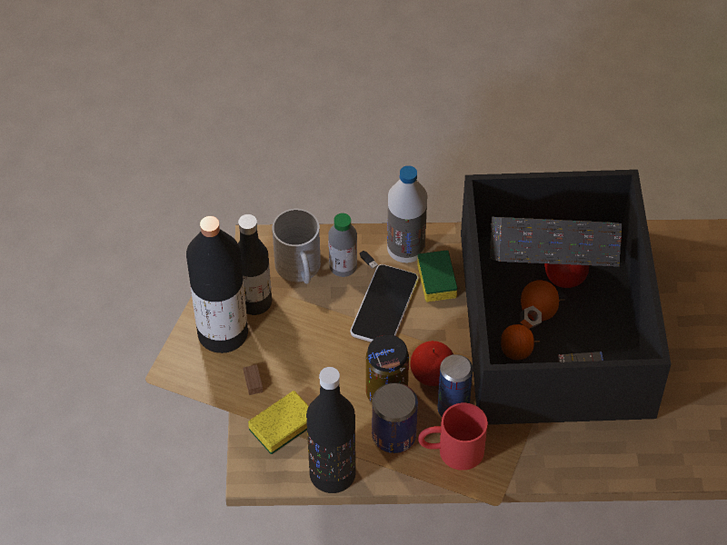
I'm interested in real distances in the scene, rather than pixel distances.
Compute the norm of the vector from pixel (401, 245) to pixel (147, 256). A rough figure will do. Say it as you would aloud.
One hundred nine centimetres.
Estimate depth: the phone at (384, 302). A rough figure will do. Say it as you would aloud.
Three hundred three centimetres.
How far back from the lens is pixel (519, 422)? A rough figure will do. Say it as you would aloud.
Two hundred ninety centimetres.
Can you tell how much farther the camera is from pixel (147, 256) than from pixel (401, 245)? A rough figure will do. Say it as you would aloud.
Ninety-three centimetres.
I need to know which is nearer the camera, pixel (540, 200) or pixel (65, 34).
Pixel (540, 200).
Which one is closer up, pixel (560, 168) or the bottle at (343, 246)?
The bottle at (343, 246).
